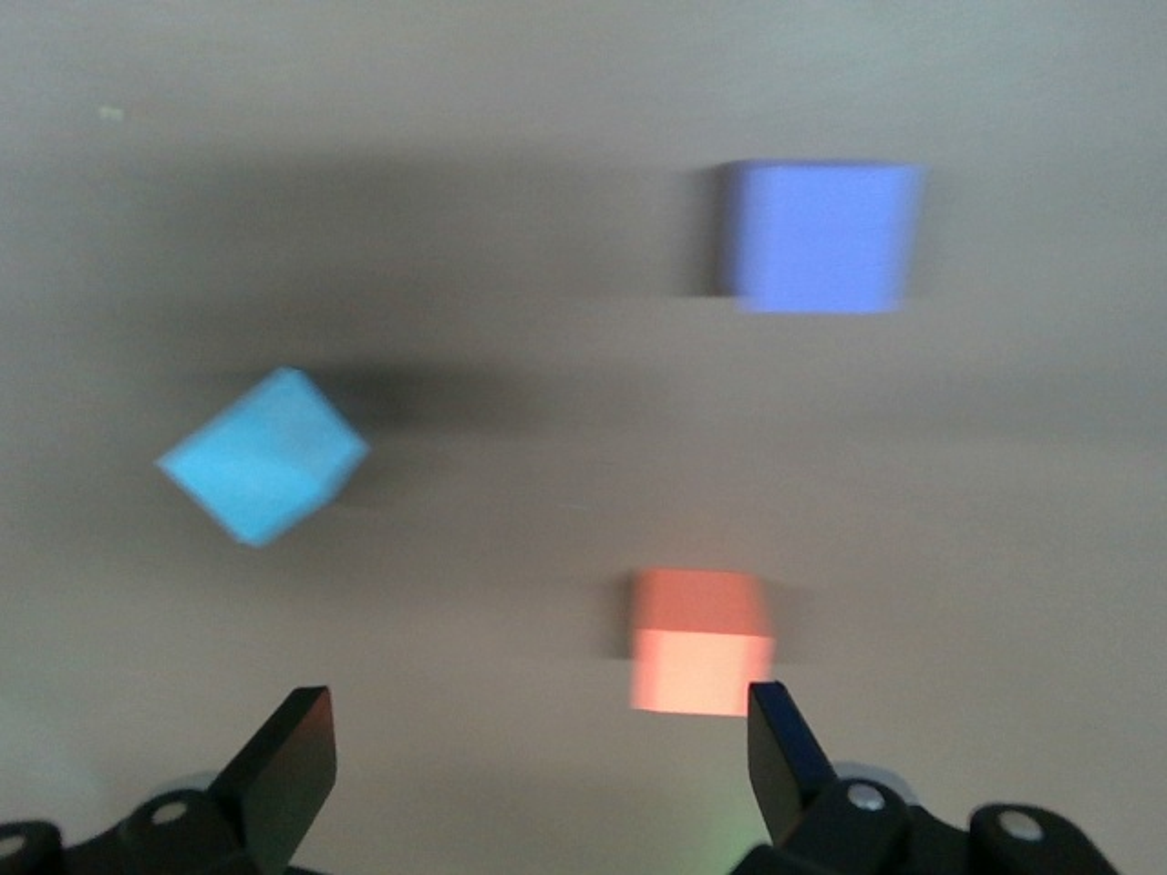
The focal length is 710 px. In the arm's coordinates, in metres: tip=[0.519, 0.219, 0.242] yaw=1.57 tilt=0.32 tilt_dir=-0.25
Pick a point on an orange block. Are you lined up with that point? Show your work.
Orange block: at (702, 642)
Going straight down, the gripper lands at: (599, 366)
Error right in the picture ≈ 0.060 m
Error up in the picture ≈ -0.142 m
Picture right, in the arm's axes = (cos(yaw), sin(yaw)) = (cos(1.57), sin(1.57)) = (0.001, 1.000)
Picture up, in the arm's axes = (-sin(yaw), cos(yaw)) = (-1.000, 0.001)
Move = error right × picture right + error up × picture up = 0.060 × (0.001, 1.000) + (-0.142) × (-1.000, 0.001) = (0.142, 0.060) m
New position = tip + move = (0.519, 0.219) + (0.142, 0.060) = (0.661, 0.279) m
Length of the move = √(0.142² + 0.060²) = 0.154 m
Lined up (within 0.02 m)? 0.154 ≥ 0.02, so no
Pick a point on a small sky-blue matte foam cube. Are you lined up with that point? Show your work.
Small sky-blue matte foam cube: at (278, 454)
Going straight down, the gripper lands at: (599, 366)
Error right in the picture ≈ -0.156 m
Error up in the picture ≈ -0.026 m
Picture right, in the arm's axes = (cos(yaw), sin(yaw)) = (cos(1.57), sin(1.57)) = (0.001, 1.000)
Picture up, in the arm's axes = (-sin(yaw), cos(yaw)) = (-1.000, 0.001)
Move = error right × picture right + error up × picture up = -0.156 × (0.001, 1.000) + (-0.026) × (-1.000, 0.001) = (0.026, -0.156) m
New position = tip + move = (0.519, 0.219) + (0.026, -0.156) = (0.545, 0.063) m
Length of the move = √(0.026² + (-0.156)²) = 0.158 m
Lined up (within 0.02 m)? 0.158 ≥ 0.02, so no
